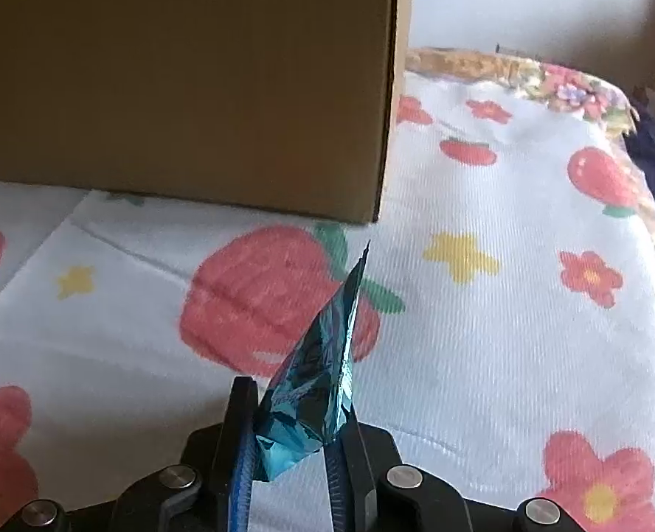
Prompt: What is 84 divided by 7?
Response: 12

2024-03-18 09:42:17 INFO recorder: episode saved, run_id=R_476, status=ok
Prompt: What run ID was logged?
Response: R_476

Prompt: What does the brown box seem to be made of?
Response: Cardboard

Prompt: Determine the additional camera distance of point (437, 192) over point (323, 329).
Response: Approximately 5 in.

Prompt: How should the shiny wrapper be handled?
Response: Grip it gently so the thin material doesn't tear or crush.

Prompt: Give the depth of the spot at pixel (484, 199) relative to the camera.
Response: Approximately 9 in.

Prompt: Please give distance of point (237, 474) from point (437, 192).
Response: Approximately 7 in.

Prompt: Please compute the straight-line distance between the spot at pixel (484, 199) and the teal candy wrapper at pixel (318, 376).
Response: Approximately 6 in.

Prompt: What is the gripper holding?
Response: It is holding a shiny teal foil-like wrapper between its fingers.

